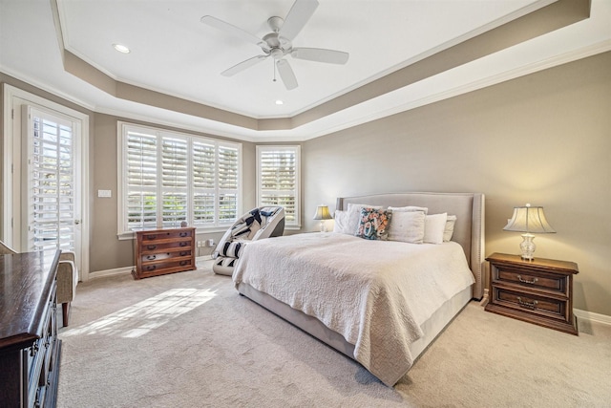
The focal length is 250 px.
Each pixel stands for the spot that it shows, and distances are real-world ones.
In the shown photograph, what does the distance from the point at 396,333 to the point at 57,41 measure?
379 centimetres

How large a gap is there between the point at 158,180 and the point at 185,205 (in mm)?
653

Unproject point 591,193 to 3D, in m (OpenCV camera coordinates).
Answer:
(2.77, -0.10, 2.41)

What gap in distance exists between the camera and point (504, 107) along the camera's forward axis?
2908mm

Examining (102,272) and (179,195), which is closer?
(102,272)

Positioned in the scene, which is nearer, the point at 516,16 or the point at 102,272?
the point at 516,16

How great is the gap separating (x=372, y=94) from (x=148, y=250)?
414 cm

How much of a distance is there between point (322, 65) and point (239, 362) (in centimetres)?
331

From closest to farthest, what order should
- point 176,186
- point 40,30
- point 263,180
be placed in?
point 40,30
point 176,186
point 263,180

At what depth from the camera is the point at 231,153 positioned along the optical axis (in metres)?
5.41

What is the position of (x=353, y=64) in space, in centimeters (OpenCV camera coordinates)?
(61, -177, 316)

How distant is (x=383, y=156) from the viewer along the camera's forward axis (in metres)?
4.13

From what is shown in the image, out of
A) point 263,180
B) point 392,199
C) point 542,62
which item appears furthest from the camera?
point 263,180

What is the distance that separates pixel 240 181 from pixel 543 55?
4.98m

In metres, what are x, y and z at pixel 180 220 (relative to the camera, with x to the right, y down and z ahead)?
(-2.36, 0.31, 4.72)

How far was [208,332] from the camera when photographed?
2.26m

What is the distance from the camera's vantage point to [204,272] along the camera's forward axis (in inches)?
164

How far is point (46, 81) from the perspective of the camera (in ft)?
9.95

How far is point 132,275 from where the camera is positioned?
398cm

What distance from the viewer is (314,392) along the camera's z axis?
1.57 m

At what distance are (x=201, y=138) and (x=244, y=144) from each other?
37.0 inches

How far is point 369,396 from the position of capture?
154cm

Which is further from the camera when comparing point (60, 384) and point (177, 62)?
point (177, 62)
